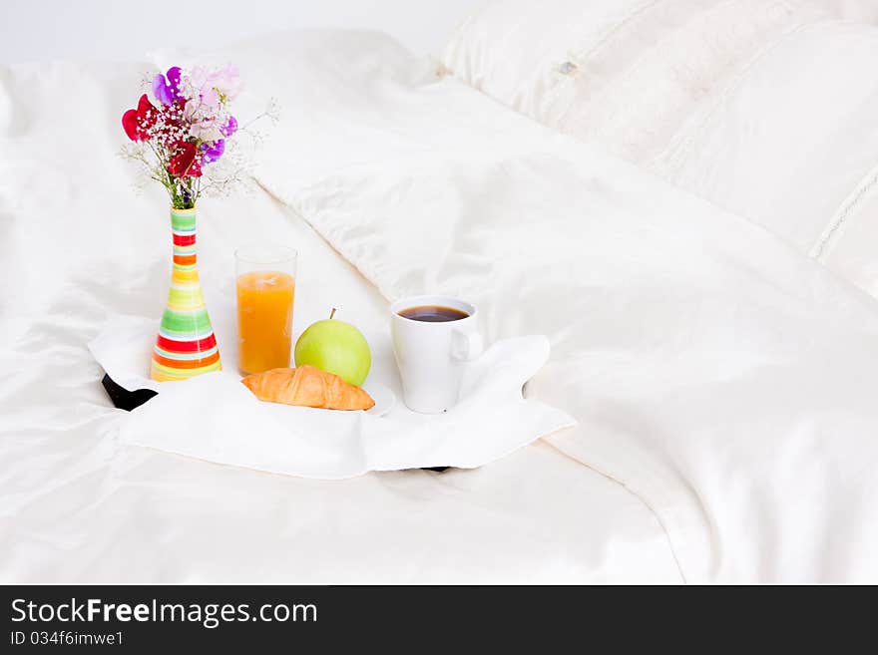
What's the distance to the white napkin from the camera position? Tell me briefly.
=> 146 cm from the camera.
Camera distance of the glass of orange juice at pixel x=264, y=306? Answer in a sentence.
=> The depth is 159 cm.
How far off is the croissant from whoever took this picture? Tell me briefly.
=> Close to 150 cm.
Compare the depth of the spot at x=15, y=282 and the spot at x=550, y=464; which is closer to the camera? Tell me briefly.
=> The spot at x=550, y=464, it seems.
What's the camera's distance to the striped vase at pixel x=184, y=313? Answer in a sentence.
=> The camera is 156 cm from the striped vase at pixel x=184, y=313.
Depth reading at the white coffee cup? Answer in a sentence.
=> The depth is 154 cm.
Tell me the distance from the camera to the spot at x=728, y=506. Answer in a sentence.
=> I'd estimate 139 cm.
